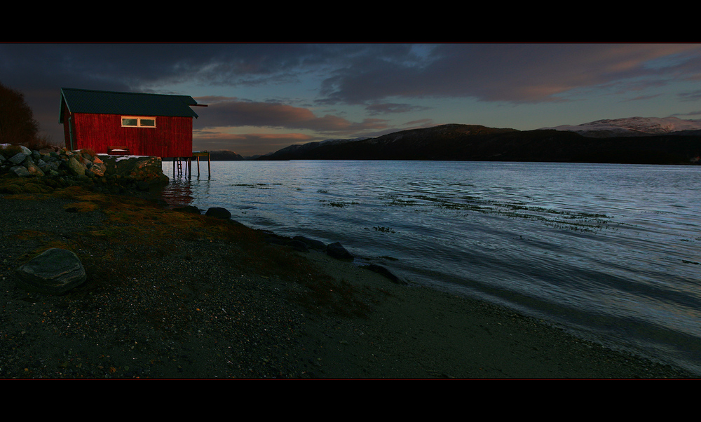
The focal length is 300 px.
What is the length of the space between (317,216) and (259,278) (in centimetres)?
1140

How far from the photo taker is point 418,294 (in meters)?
7.79

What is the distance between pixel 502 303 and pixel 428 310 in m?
2.24

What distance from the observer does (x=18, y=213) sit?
332 inches

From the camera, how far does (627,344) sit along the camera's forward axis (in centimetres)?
600

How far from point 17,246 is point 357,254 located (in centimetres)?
861

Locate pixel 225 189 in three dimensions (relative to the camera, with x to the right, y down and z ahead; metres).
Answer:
(-14.40, -2.46, 34.50)

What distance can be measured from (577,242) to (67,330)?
1630 cm

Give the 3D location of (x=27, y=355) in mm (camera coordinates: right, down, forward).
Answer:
(-3458, 1551, 3213)

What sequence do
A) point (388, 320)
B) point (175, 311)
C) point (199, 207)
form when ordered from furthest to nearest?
point (199, 207), point (388, 320), point (175, 311)

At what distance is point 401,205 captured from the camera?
23203mm

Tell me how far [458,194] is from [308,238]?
2332 centimetres

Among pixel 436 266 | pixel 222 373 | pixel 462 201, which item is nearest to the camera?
pixel 222 373

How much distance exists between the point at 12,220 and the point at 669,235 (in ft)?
81.7

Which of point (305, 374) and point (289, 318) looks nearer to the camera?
point (305, 374)

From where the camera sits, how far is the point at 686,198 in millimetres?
31078

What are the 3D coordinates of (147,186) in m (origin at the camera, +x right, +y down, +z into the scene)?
(-18.30, -2.18, 27.05)

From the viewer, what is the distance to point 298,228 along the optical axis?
50.2 ft

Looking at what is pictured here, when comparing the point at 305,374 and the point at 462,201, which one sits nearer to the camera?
the point at 305,374

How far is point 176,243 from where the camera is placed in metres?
7.92

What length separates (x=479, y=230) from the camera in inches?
588

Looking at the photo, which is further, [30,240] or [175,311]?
[30,240]

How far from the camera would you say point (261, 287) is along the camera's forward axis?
6.40 m
